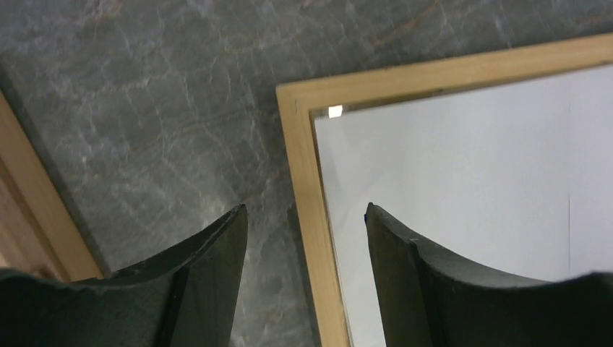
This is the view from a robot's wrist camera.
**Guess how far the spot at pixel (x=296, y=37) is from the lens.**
In this image, the depth of the spot at pixel (x=296, y=37) is roughly 17.8cm.

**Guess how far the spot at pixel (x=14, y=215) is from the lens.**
In this image, the depth of the spot at pixel (x=14, y=215) is roughly 15.4cm.

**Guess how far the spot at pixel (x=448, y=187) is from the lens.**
In this image, the depth of the spot at pixel (x=448, y=187) is roughly 20.2cm.

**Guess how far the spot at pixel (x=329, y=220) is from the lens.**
In this image, the depth of the spot at pixel (x=329, y=220) is roughly 19.3cm.

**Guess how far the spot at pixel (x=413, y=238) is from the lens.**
In this image, the depth of the spot at pixel (x=413, y=238) is roughly 10.3cm.

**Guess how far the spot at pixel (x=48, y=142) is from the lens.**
In this image, the depth of the spot at pixel (x=48, y=142) is roughly 17.2cm.

